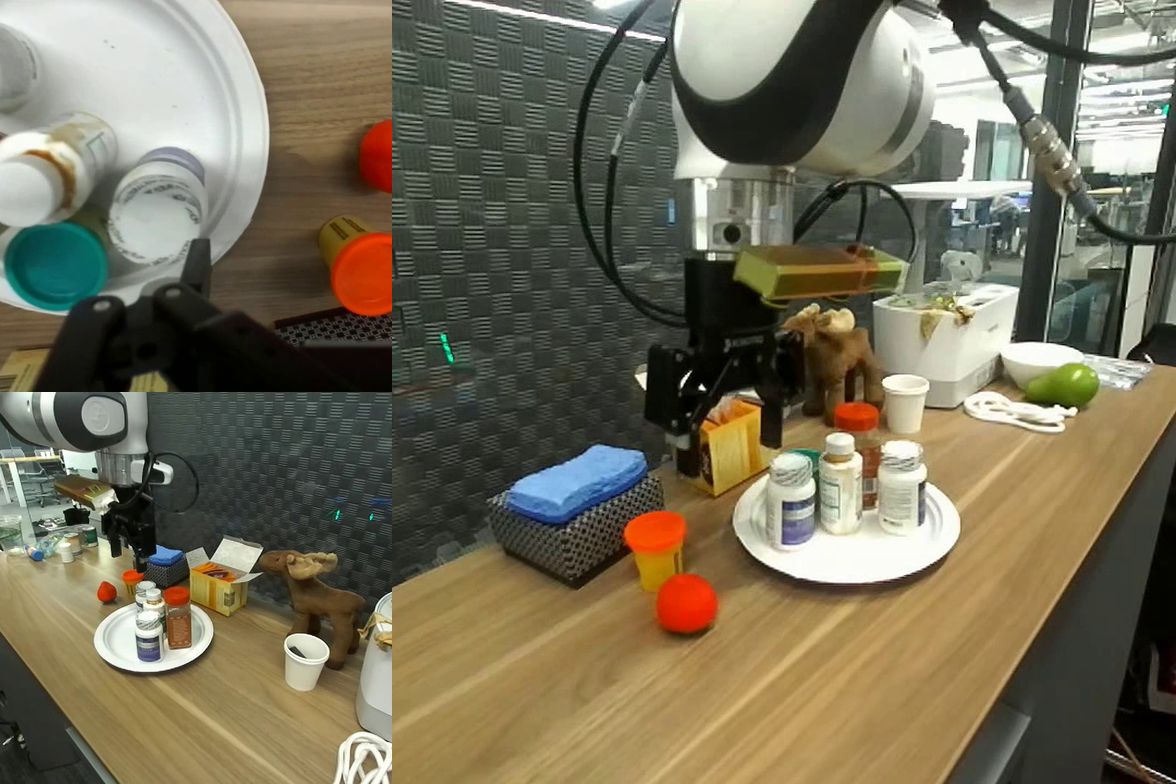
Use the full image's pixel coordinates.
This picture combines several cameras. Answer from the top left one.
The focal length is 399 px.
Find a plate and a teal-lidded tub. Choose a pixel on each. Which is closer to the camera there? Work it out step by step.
Plate: at (153, 71), depth: about 23.1 cm
Teal-lidded tub: at (56, 266), depth: about 20.8 cm
Compare the depths: 20.8 < 23.1
Closer to the camera: teal-lidded tub
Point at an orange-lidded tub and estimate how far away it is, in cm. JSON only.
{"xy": [372, 272], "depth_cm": 23.1}
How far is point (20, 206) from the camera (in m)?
0.151
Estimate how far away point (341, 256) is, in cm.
22.6
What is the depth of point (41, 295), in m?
0.212
